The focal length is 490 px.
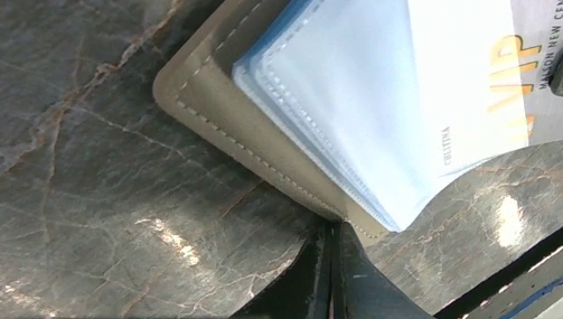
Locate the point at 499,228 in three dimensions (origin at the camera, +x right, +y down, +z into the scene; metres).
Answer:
(0.104, 0.033, 0.220)

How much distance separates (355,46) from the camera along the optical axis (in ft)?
0.300

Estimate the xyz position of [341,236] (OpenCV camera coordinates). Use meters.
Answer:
(0.016, 0.020, 0.122)

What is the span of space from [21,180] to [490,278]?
0.258 meters

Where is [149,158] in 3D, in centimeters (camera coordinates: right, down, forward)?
(-2.6, 0.0, 10.2)

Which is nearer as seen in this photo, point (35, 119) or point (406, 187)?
point (35, 119)

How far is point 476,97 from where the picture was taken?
0.373ft

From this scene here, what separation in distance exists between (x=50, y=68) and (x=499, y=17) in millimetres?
85

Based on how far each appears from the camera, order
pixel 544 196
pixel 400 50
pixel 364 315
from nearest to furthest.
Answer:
pixel 364 315 < pixel 400 50 < pixel 544 196

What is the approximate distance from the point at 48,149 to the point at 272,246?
0.070 meters

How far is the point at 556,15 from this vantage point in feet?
0.324

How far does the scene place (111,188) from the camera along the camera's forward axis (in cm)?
10.3

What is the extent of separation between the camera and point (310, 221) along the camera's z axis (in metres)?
0.143

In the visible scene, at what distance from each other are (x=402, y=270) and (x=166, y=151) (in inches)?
5.06

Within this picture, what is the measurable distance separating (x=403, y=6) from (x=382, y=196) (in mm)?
52

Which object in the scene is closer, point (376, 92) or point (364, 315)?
point (364, 315)

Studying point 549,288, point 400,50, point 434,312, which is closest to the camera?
point 400,50

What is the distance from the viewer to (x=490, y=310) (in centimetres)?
30.6

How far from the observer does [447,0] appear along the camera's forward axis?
0.092 metres

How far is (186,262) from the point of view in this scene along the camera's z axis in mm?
129

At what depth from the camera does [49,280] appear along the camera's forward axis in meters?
0.112

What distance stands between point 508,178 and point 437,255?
4.5 centimetres
